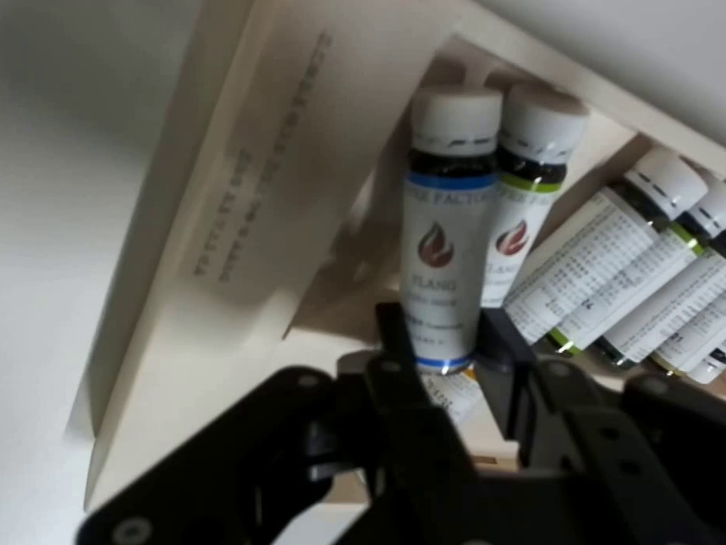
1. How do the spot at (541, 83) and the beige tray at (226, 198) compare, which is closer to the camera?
the beige tray at (226, 198)
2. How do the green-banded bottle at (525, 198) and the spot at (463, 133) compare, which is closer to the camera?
the spot at (463, 133)
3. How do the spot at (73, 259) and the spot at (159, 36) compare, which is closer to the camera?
the spot at (159, 36)
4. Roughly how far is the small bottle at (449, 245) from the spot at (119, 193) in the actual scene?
approx. 8.7 centimetres
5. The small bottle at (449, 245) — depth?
approx. 14.7 centimetres
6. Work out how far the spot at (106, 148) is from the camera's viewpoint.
approx. 14.0 centimetres
